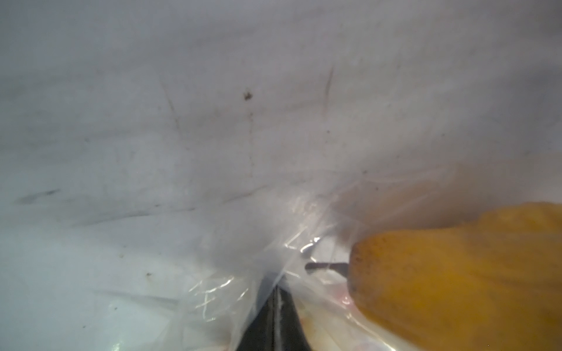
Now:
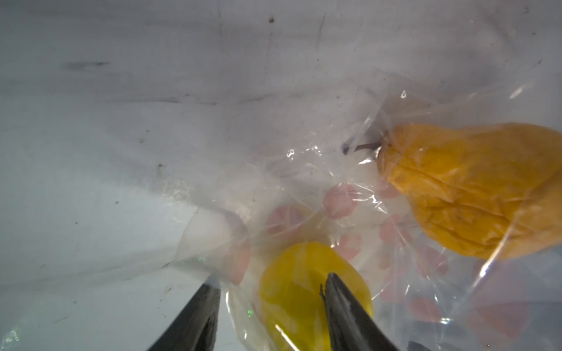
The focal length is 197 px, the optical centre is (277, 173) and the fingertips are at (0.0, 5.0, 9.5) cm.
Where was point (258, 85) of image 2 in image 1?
[243, 179]
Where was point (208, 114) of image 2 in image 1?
[188, 220]
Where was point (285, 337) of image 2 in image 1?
out of view
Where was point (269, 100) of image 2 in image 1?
[263, 193]
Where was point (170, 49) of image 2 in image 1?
[121, 161]
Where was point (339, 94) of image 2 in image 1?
[368, 168]
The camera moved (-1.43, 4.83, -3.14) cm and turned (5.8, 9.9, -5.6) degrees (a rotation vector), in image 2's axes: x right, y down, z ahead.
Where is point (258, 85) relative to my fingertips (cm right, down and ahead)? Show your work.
Same point in image 1: (243, 179)
Lens distortion: small
With the camera's turn undone = (243, 179) rotated by (-5.8, -9.9, 5.6) degrees = (205, 195)
Disparity in y = 195 - 85 = 110 px
Pixels from centre = 195 - 173 = 22 px
Depth = (focal length * move down - pixels from centre * move ahead) / disparity = (197 * 4.83 - 22 * (-3.14)) / 110 = (951.51 - (-69.08)) / 110 = 1020.59 / 110 = 9.3 cm
Right of the camera ~ -0.9 cm
Down from the camera ~ -3.9 cm
Offset = (right, down, depth) - fingertips = (-0.9, -3.9, 9.3) - (0.0, 5.0, 9.5) = (-0.9, -8.9, -0.2) cm
Between the fingers? no
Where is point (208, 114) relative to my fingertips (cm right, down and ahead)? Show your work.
Same point in image 1: (188, 220)
Lens distortion: small
With the camera's turn undone = (188, 220) rotated by (-5.8, -9.9, 5.6) degrees = (133, 236)
Disparity in y = 236 - 114 = 122 px
Pixels from centre = 236 - 173 = 63 px
Depth = (focal length * move down - pixels from centre * move ahead) / disparity = (197 * 4.83 - 63 * (-3.14)) / 122 = (951.51 - (-197.82)) / 122 = 1149.33 / 122 = 9.4 cm
Right of the camera ~ -3.3 cm
Down from the camera ~ -2.6 cm
Offset = (right, down, depth) - fingertips = (-3.3, -2.6, 9.4) - (0.0, 5.0, 9.5) = (-3.3, -7.6, -0.1) cm
Between the fingers? no
